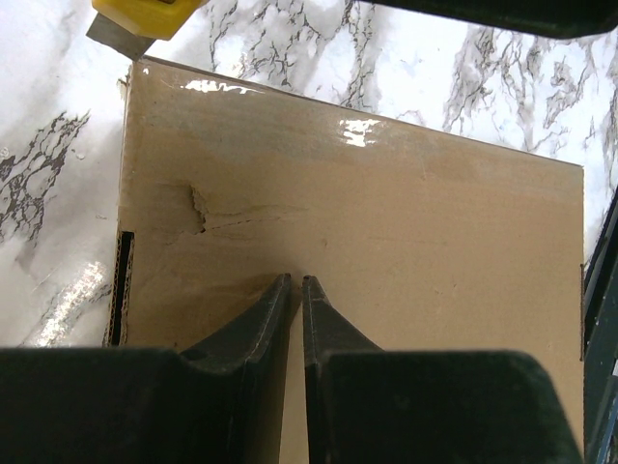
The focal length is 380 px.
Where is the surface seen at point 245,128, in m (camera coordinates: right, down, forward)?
(-0.026, -0.042, 0.147)

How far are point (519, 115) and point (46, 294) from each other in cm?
34.6

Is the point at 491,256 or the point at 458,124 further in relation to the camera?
the point at 458,124

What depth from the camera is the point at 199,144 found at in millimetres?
139

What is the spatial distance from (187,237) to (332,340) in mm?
76

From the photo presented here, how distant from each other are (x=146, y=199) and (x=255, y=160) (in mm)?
43

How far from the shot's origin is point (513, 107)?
306 millimetres

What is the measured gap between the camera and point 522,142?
31.0cm

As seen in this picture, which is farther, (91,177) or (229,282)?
(91,177)

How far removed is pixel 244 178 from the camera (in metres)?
0.146

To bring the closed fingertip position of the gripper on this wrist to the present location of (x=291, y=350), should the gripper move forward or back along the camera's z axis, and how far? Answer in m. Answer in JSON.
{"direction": "back", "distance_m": 0.072}

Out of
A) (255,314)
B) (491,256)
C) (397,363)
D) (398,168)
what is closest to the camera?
(397,363)

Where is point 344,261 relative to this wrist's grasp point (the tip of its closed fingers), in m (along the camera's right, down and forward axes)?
(0.020, -0.008, 0.014)

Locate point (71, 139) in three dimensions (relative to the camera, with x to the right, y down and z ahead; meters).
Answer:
(-0.112, -0.045, 0.175)

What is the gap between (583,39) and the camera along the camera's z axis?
1.153ft

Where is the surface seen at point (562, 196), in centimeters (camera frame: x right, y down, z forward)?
(15.0, -2.4, 22.4)

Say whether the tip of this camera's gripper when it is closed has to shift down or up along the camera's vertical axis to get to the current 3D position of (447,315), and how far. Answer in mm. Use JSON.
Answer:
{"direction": "down", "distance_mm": 20}

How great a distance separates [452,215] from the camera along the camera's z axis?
18.8 cm

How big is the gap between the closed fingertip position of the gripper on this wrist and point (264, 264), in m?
0.015

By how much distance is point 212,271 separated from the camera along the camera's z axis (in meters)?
0.141

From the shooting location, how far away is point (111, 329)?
12.7cm

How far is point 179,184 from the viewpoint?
0.445ft

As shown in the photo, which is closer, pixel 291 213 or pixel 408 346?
pixel 291 213

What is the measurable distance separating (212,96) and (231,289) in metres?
0.073

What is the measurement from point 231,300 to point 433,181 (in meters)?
0.111

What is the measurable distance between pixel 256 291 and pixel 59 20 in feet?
0.518

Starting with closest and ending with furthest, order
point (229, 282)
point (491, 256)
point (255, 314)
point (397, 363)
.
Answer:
point (397, 363) → point (255, 314) → point (229, 282) → point (491, 256)
